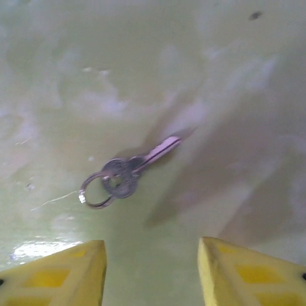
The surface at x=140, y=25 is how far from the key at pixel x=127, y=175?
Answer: ~5.9 cm.
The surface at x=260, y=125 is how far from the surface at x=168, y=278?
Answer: ~6.9 cm.
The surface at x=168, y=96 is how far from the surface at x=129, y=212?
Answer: ~4.7 cm.
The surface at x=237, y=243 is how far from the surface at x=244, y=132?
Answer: ~4.2 cm.
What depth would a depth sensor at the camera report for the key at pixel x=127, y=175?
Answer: ~9.8 cm.
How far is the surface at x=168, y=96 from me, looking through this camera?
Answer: ~9.5 cm.
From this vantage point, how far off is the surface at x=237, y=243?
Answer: ~9.5 cm.
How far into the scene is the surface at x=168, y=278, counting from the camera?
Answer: ~9.8 cm.
